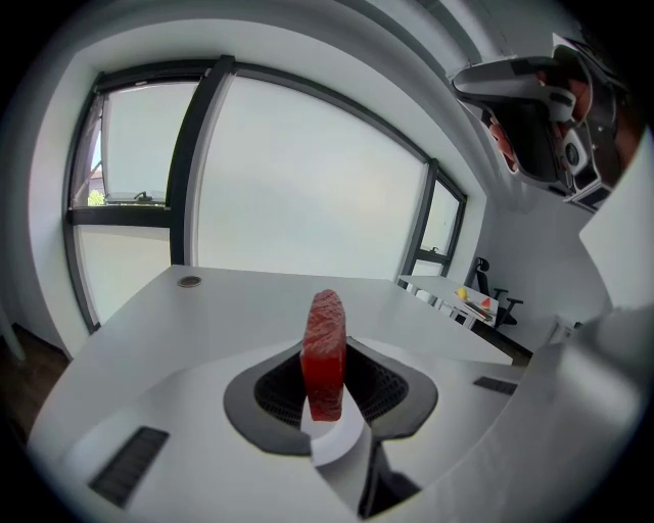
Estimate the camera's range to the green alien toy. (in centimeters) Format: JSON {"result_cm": null}
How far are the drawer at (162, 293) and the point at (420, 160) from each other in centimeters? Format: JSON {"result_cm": null}
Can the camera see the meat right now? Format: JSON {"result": true}
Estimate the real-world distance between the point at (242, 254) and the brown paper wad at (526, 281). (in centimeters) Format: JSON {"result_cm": null}
